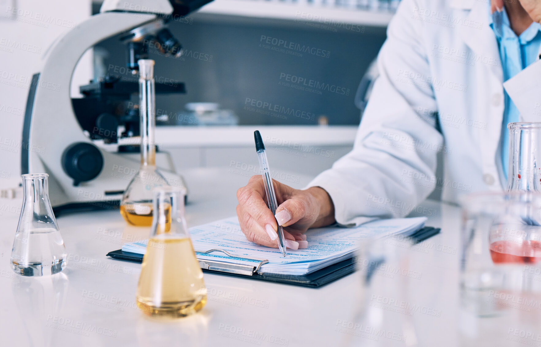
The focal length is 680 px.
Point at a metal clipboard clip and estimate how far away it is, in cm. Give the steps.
Location: (230, 265)
Edges: (197, 260), (268, 262)
Apparent span = √((268 − 197)² + (262 − 260)²) = 71 px
Physical span ≈ 7.2 cm
Depth = focal length × physical span ÷ apparent span = 680 × 7.2 ÷ 71 = 69.0 cm
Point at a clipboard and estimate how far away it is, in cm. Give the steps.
Location: (277, 277)
Edges: (110, 256), (440, 229)
Apparent span = √((440 − 110)² + (256 − 229)²) = 331 px
Physical span ≈ 33.6 cm
Depth = focal length × physical span ÷ apparent span = 680 × 33.6 ÷ 331 = 69.0 cm
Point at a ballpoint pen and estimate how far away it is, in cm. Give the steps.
Location: (269, 186)
Edges: (257, 130), (284, 255)
Apparent span = √((284 − 257)² + (255 − 130)²) = 128 px
Physical span ≈ 14.7 cm
Depth = focal length × physical span ÷ apparent span = 680 × 14.7 ÷ 128 = 78.1 cm
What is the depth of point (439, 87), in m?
1.13
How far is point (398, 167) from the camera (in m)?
1.02
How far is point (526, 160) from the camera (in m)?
0.69
